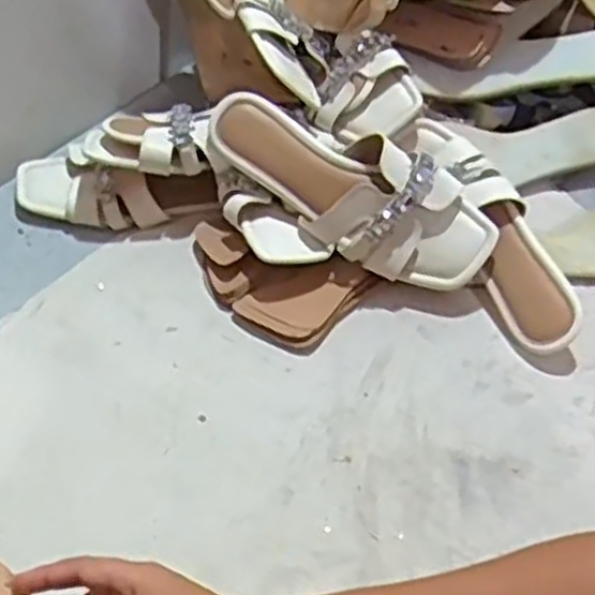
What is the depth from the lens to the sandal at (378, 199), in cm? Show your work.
Opposite edges: (206, 144), (493, 248)
Real size across the view ≈ 24.8 cm
Size in pixels = √((493 - 206)² + (248 - 144)²) = 305 px
Focal length ≈ 840 px
Depth = focal length · real size / size in pixels = 840 · 24.8 / 305 = 68.3 cm
